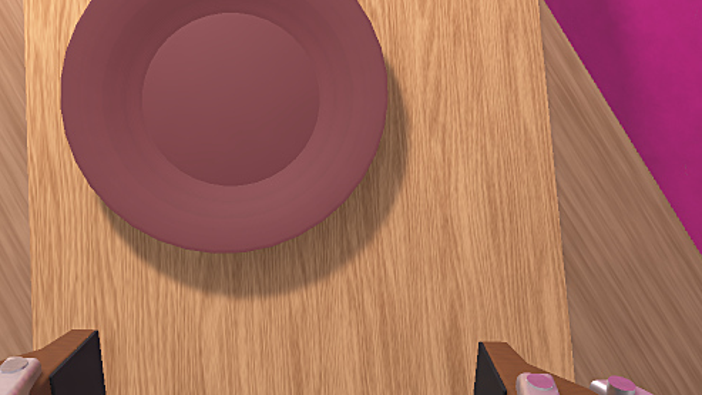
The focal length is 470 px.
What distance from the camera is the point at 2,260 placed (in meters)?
0.344

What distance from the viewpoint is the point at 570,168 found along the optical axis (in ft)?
1.254

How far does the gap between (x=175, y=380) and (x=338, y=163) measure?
0.202 metres

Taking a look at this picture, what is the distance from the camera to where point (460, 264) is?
1.208 feet

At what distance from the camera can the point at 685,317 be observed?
14.94 inches

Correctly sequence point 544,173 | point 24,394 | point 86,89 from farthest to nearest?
point 544,173, point 86,89, point 24,394

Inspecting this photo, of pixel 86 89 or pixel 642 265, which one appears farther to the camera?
pixel 642 265

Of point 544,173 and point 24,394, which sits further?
point 544,173

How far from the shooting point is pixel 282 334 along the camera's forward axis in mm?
354

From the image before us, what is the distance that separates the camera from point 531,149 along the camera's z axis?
0.380 meters

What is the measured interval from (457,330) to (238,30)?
287mm

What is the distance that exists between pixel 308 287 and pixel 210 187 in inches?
4.18

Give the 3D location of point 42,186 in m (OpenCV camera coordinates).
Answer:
(-0.234, -0.009, 0.349)

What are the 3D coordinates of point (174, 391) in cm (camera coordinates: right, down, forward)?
(-13.1, 14.4, 34.5)

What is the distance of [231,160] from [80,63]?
0.417 feet

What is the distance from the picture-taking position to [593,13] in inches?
27.43

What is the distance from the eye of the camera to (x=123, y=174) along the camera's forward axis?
339 mm

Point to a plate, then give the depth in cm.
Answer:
[224,96], 36.1 cm
